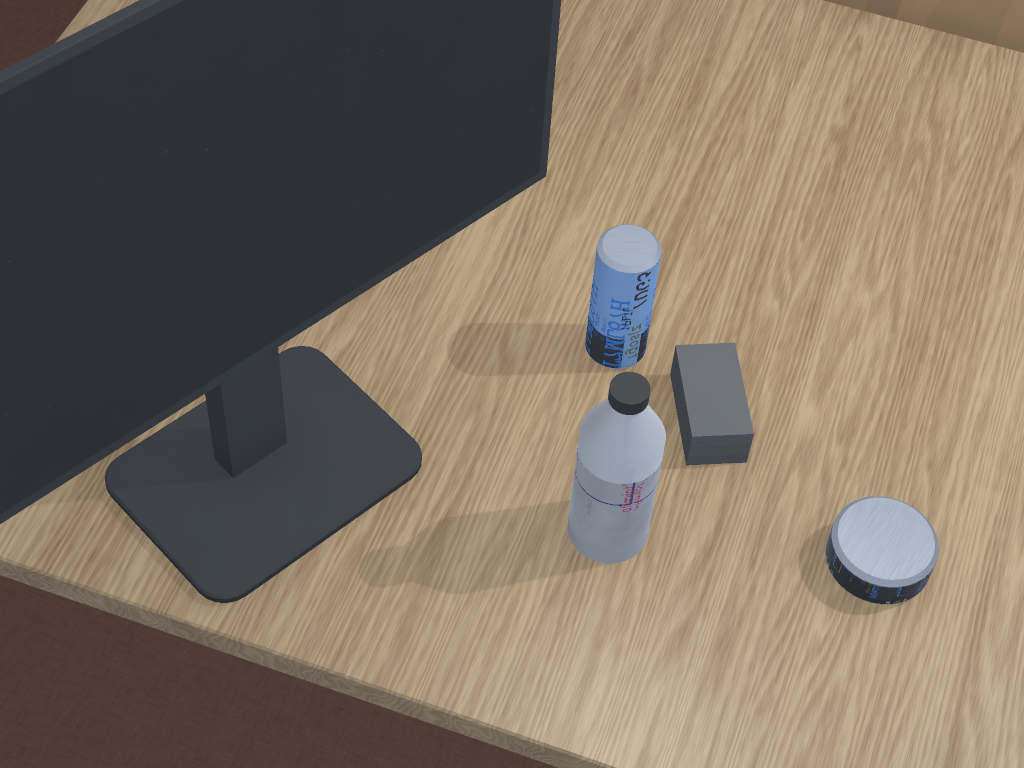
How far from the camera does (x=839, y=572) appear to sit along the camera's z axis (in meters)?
1.421

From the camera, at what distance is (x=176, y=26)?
106.9 cm

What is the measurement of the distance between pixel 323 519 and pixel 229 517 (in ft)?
0.245

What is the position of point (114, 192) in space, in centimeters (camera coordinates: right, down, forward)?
(-24.8, -11.9, 112.3)

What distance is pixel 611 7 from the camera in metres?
1.845

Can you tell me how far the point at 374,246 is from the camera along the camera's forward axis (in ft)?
4.497

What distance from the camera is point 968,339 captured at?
1.596m

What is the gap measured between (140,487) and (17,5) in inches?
70.77

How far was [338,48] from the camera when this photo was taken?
46.82 inches

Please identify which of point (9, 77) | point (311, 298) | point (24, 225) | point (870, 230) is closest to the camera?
point (9, 77)

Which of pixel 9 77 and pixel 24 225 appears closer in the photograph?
pixel 9 77

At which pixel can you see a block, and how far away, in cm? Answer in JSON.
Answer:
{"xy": [711, 404], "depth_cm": 148.8}

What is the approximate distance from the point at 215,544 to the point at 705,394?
0.418 metres

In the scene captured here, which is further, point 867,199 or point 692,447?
point 867,199

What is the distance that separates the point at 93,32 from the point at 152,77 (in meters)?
0.062

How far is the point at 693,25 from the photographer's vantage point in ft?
6.016

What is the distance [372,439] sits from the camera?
1489 millimetres

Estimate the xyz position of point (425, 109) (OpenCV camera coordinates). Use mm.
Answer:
(-63, -199, 1304)
